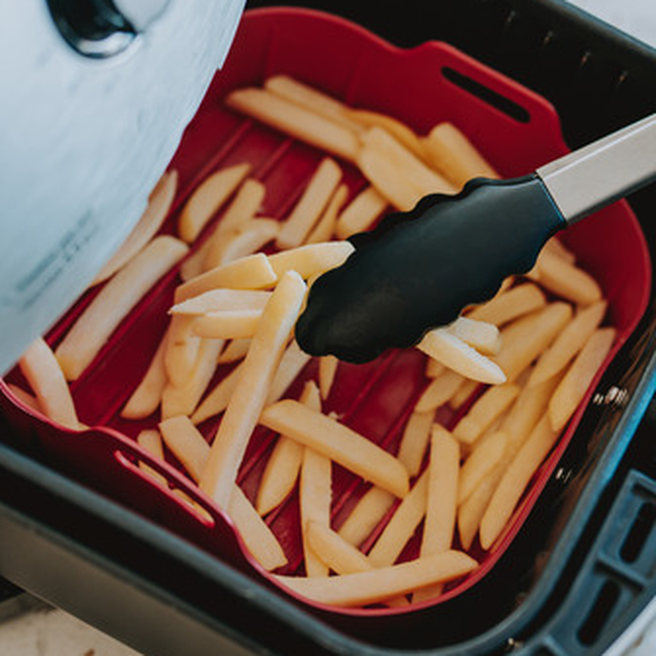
| depth at the black silicone tong tip @ [427, 267] | 45cm |
| the raw potato fry @ [251, 388] vs the red silicone basket insert @ [286, 173] nearer | The raw potato fry |
| depth of the spot at pixel [343, 179] | 55cm |
| closer: the pile of french fries @ [275, 388] or the spot at pixel [568, 604] | The spot at pixel [568, 604] |
| the spot at pixel [553, 28] observed depth | 50cm |
